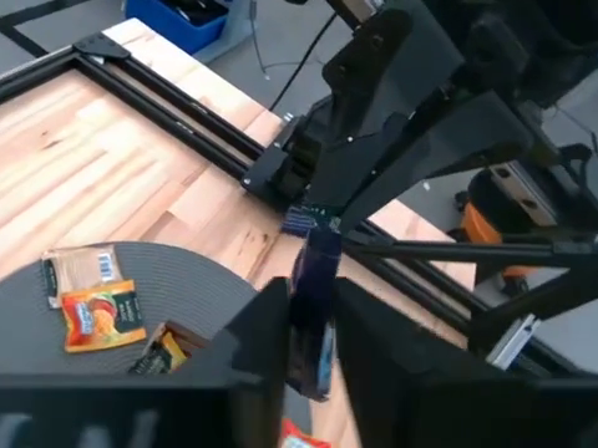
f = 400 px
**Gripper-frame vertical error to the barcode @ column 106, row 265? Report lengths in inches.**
down by 5.2 inches

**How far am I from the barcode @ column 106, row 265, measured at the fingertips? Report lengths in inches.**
approximately 15.0 inches

